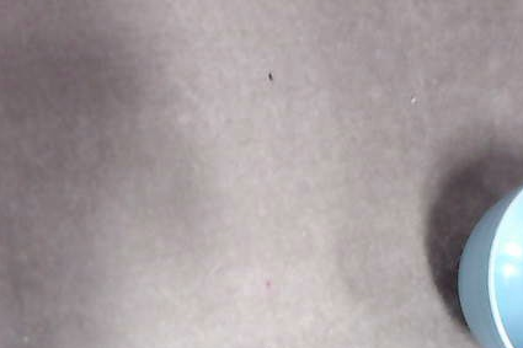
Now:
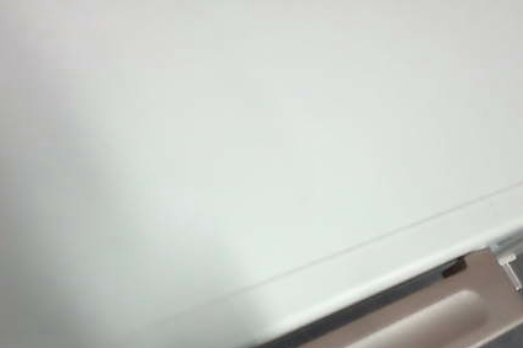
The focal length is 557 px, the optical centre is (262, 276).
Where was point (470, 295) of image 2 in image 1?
out of view
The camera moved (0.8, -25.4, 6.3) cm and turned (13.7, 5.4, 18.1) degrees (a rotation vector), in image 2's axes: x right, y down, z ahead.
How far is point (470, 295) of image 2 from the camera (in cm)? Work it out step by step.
Same point in image 1: out of view, so can't triangulate
Depth by eye ≈ 17.8 cm
